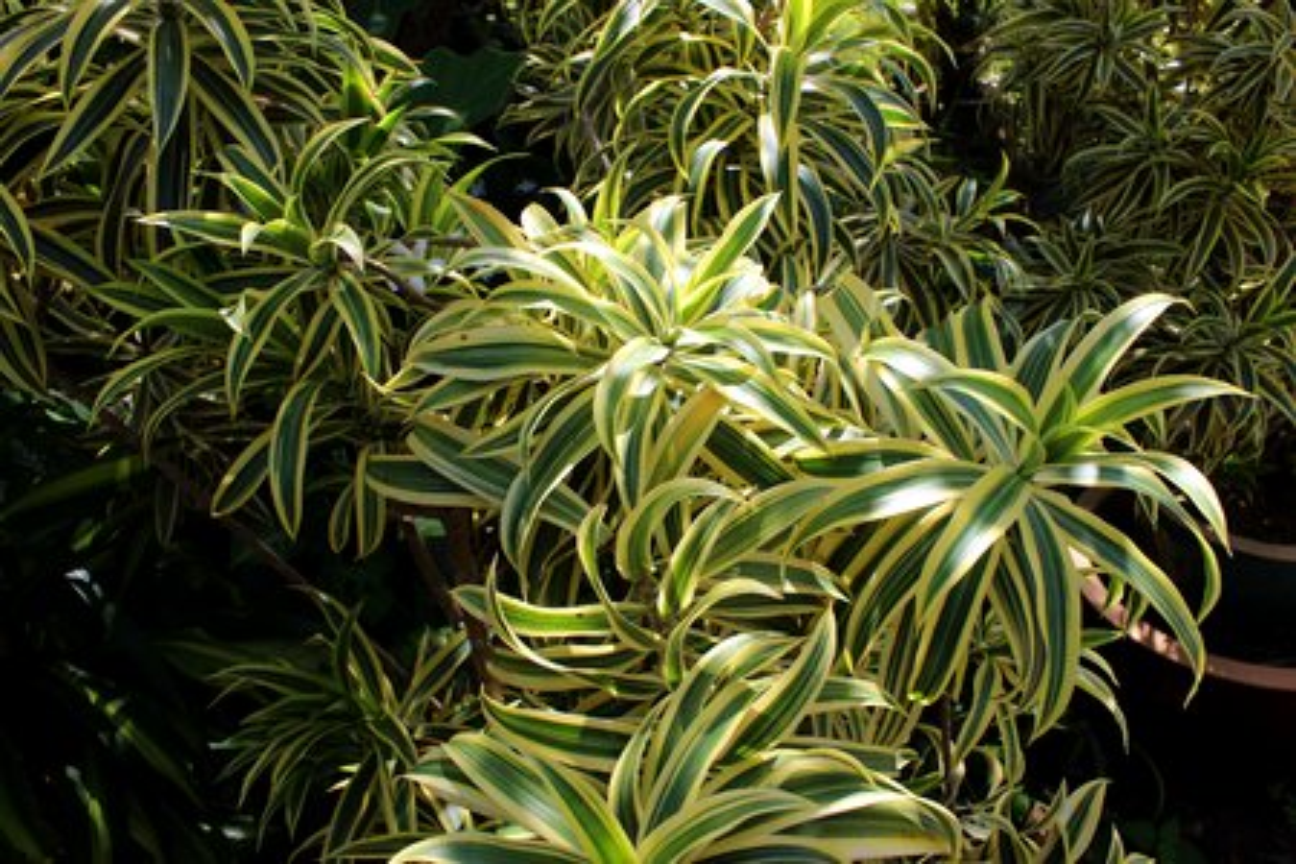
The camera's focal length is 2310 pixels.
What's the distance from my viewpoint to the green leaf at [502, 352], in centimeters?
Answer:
It's roughly 154.6 centimeters from the lens.
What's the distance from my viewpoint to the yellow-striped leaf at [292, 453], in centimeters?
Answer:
It's roughly 165.1 centimeters from the lens.
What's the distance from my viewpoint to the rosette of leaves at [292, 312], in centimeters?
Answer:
It's roughly 172.0 centimeters from the lens.
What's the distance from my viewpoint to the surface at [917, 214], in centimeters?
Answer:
It's roughly 221.5 centimeters from the lens.
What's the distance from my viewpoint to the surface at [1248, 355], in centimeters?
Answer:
It's roughly 242.3 centimeters from the lens.
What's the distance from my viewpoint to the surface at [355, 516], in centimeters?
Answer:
It's roughly 175.9 centimeters from the lens.
